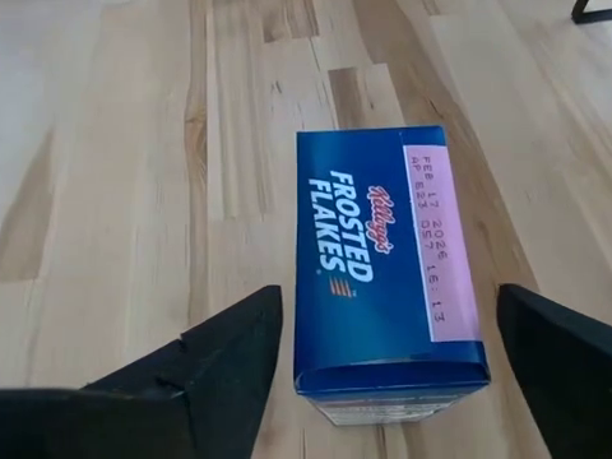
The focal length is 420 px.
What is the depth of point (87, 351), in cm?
20.9
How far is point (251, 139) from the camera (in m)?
0.274
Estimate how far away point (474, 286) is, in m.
0.224
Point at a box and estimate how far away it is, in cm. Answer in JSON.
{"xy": [389, 348], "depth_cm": 8.7}
